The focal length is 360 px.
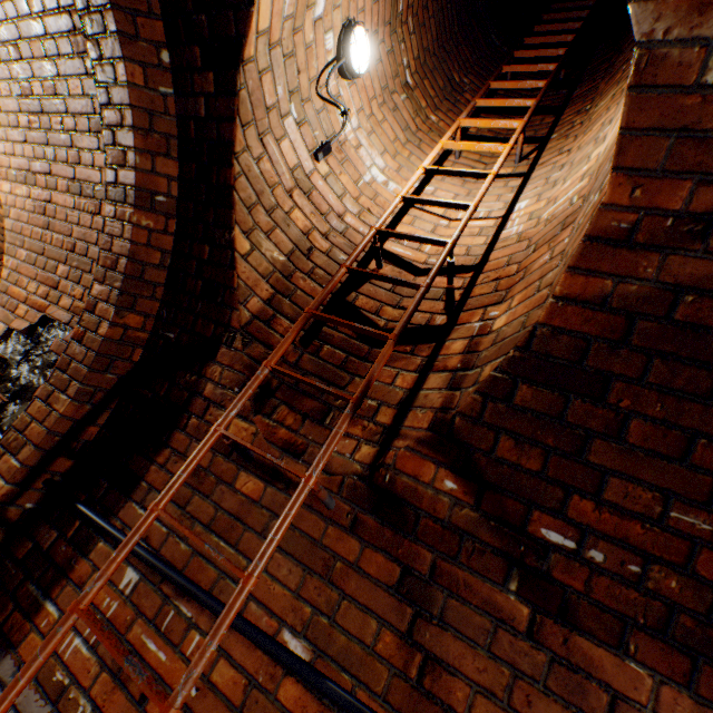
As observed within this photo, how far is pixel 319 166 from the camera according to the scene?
2.08m

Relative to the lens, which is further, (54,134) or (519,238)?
(54,134)

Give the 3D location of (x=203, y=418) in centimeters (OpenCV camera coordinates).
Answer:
(-74, 30, 171)

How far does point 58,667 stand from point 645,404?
227 centimetres

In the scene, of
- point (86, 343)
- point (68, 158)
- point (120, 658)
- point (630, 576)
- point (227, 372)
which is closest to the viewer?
point (120, 658)

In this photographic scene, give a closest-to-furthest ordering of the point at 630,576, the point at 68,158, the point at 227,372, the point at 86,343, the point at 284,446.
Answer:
1. the point at 630,576
2. the point at 284,446
3. the point at 227,372
4. the point at 86,343
5. the point at 68,158

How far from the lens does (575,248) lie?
1089mm

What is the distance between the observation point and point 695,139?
35.5 inches

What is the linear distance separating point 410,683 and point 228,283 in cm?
172

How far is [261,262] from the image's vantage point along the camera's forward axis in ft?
5.97

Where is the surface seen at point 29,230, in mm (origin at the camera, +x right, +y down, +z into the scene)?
(-2445, -946, 2666)

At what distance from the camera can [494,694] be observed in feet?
3.42

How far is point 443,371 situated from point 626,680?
3.38ft

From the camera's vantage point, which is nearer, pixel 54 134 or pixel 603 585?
pixel 603 585

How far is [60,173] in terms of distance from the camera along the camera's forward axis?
7.89 feet

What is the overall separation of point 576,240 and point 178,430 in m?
1.84

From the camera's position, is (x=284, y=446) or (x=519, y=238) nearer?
(x=284, y=446)

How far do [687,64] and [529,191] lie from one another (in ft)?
4.23

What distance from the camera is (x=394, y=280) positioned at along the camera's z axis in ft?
5.34

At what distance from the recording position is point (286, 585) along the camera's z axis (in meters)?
1.33

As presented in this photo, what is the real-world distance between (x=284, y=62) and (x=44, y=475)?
230 cm

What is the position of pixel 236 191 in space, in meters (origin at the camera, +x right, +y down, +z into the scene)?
(-0.57, -0.79, 1.70)

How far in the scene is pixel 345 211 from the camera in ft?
7.15
